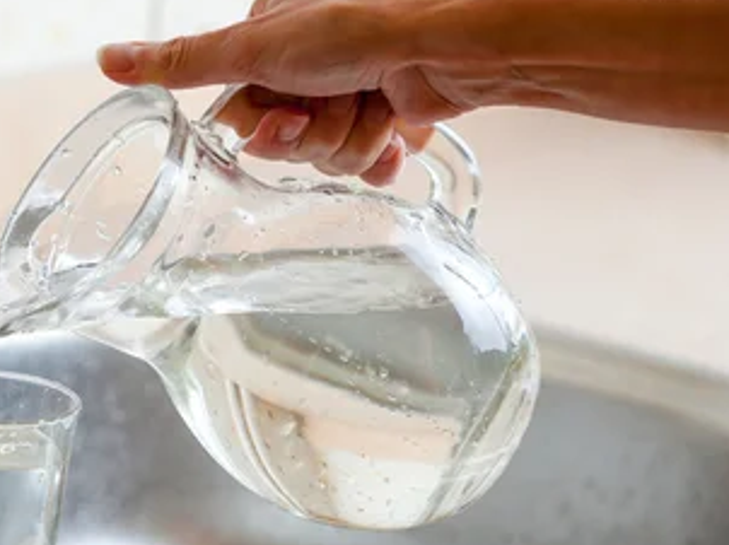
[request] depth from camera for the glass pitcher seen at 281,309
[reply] I'd estimate 1.32 m.
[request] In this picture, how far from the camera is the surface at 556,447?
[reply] It's about 1.71 m away.
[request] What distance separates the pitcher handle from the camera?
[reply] Somewhere near 1.48 m.
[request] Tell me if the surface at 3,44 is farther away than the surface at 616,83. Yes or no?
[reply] yes
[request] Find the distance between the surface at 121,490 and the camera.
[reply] 1.69 m, roughly.
